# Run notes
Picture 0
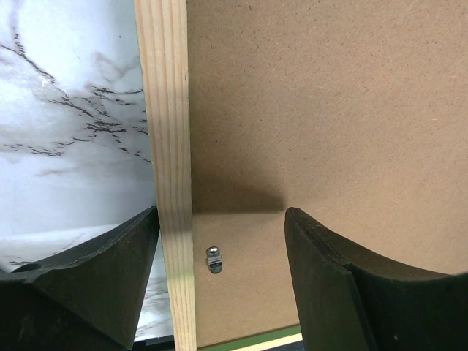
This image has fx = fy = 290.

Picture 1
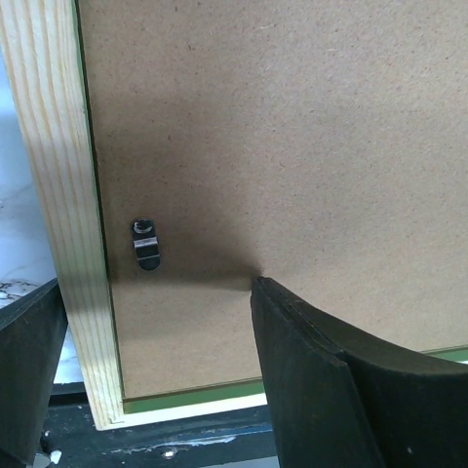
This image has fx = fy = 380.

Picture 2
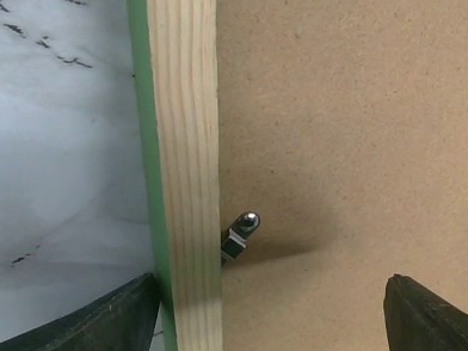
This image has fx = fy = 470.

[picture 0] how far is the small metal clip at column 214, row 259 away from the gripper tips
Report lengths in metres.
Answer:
The fingertips are 0.038 meters from the small metal clip at column 214, row 259.
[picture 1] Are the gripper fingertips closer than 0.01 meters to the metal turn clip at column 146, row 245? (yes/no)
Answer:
No.
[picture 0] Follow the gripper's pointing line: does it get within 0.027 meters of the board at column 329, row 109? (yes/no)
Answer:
No.
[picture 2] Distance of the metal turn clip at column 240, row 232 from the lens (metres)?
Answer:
It's 0.150 meters away.
